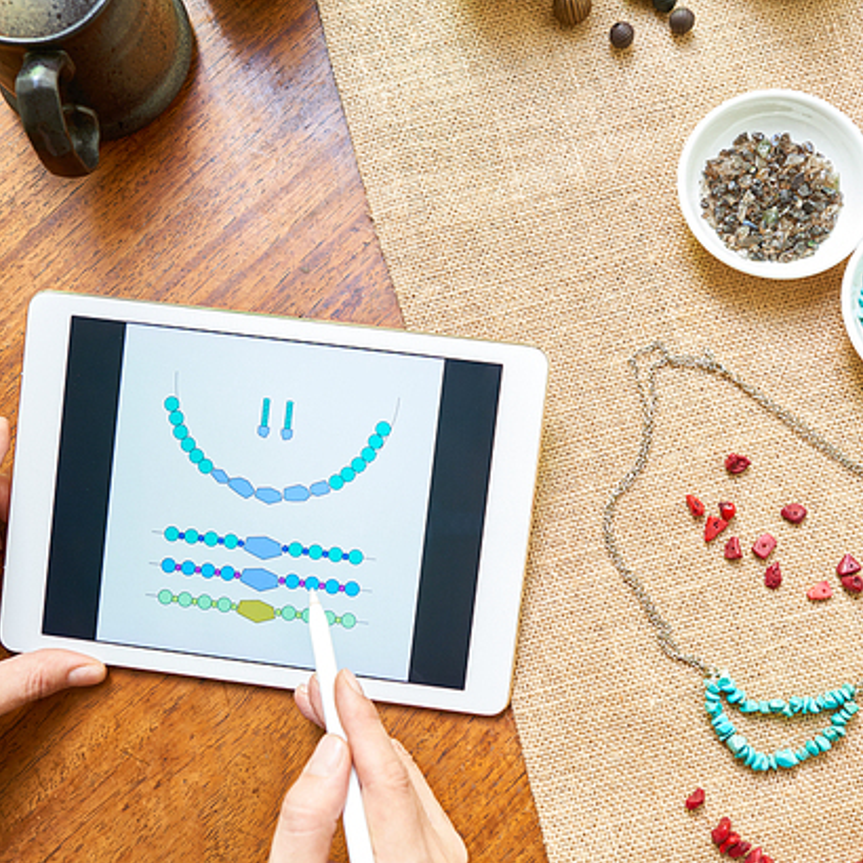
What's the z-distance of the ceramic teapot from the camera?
About 48.8 cm
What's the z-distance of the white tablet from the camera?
About 56.8 cm
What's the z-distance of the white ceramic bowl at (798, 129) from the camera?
About 60.2 cm
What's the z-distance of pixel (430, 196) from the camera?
About 59.2 cm
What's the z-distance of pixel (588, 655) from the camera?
About 56.5 cm
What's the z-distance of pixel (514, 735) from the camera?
About 55.9 cm
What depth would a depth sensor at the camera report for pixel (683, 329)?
About 58.5 cm
